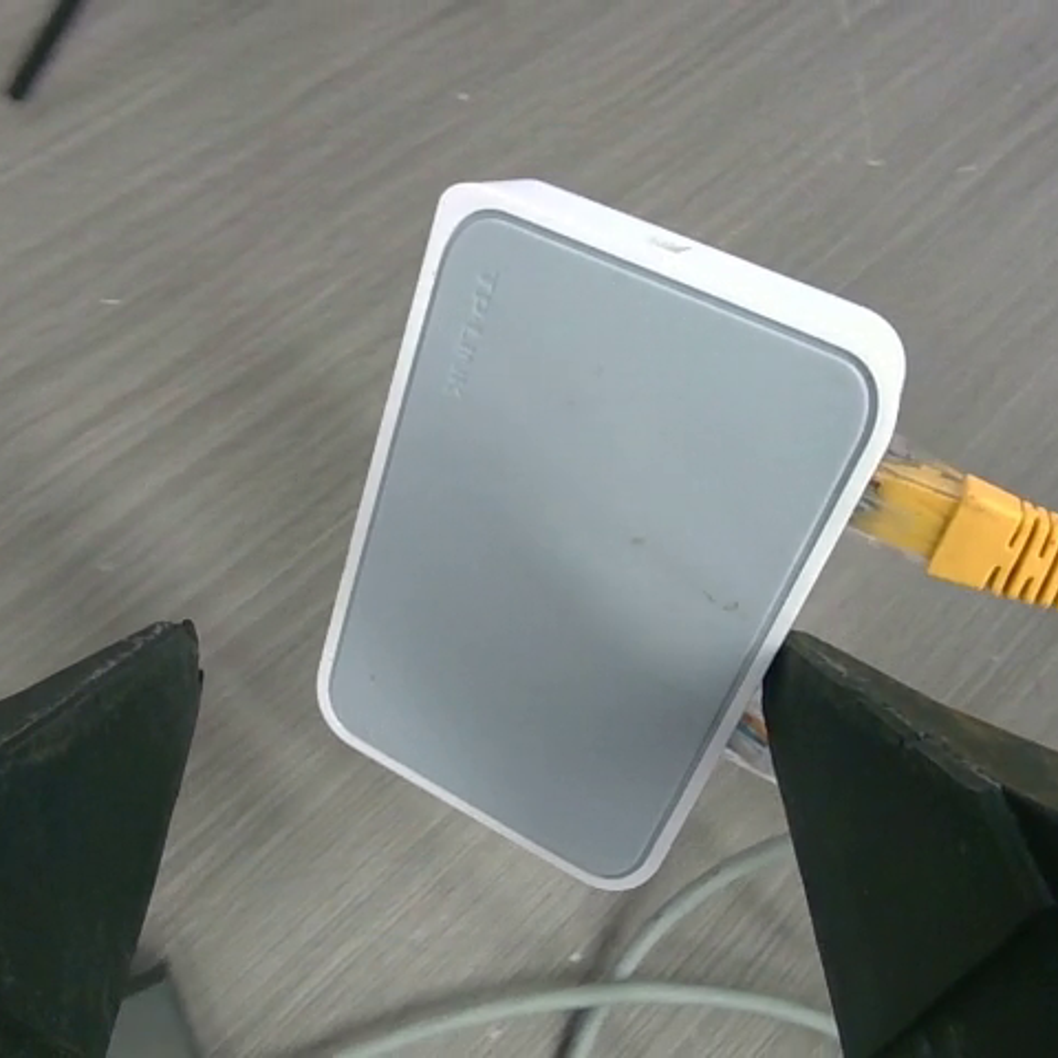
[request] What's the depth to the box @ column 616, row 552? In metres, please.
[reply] 0.137 metres
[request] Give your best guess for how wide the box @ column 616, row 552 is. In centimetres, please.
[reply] 6.6 centimetres
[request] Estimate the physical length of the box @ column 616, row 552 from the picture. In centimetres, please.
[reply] 9.8 centimetres
